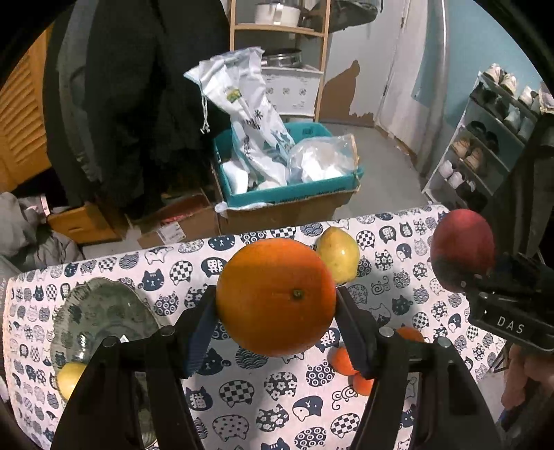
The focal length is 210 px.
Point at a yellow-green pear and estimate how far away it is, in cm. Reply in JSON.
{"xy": [337, 254], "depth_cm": 27.6}
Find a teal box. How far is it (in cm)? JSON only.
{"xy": [287, 197], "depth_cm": 47.0}
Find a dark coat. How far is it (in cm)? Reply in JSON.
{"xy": [138, 103], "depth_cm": 30.8}
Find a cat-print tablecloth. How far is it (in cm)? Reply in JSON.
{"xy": [242, 391], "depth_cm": 19.7}
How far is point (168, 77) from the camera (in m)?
0.323
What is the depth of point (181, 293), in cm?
26.1
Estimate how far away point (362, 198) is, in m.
1.004
